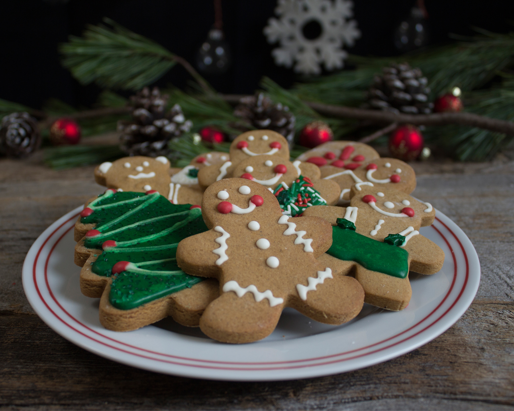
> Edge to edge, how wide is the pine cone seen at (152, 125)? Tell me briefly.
It's about 4.5 cm across.
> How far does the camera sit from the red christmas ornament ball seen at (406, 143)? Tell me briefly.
54.2 cm, roughly.
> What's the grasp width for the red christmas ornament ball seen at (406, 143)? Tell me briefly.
I'd say 3.0 cm.
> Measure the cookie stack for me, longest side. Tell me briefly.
About 18.6 cm, I think.
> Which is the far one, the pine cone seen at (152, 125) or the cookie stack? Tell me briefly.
My answer is the pine cone.
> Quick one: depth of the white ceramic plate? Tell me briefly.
Maybe 28.0 cm.
